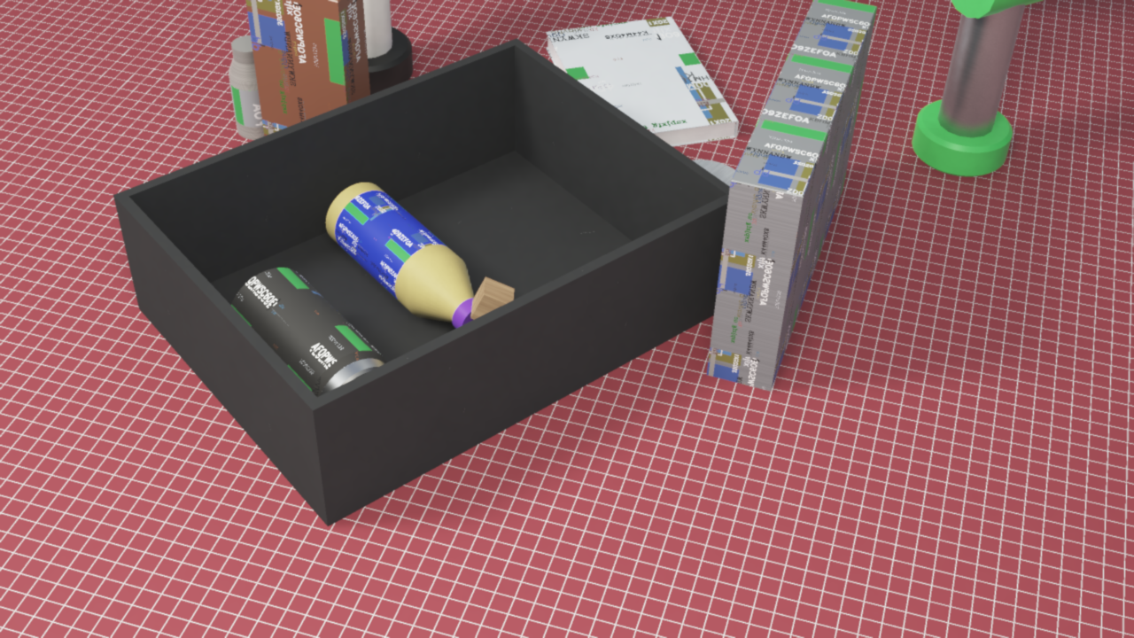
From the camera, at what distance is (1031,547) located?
3.482 ft

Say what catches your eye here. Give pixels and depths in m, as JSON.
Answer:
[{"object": "box", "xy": [788, 192], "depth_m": 1.047}, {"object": "bottle", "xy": [401, 254], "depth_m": 1.200}]

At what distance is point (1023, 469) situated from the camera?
111.9 centimetres

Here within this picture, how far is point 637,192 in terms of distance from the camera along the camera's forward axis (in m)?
1.272

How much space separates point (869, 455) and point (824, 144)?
24.2cm

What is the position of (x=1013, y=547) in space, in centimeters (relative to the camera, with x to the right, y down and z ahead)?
(32.5, 16.6, 106.1)

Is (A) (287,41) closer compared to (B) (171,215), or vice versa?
(B) (171,215)

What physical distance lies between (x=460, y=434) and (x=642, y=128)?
0.320m

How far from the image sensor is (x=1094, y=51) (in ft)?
5.187

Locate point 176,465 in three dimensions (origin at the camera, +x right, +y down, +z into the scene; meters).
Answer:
(-0.294, 0.111, 1.099)

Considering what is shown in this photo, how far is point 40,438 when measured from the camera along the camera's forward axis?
3.664 ft

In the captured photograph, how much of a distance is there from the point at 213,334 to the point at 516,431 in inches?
9.51

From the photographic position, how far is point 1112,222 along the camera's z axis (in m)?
1.354

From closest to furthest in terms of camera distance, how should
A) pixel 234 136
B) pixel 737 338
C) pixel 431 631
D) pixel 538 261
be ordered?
pixel 431 631 < pixel 737 338 < pixel 538 261 < pixel 234 136

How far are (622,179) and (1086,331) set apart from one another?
417 mm

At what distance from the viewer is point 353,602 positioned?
1009 mm

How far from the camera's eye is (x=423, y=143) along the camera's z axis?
1326 millimetres

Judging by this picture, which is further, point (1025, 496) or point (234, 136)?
point (234, 136)
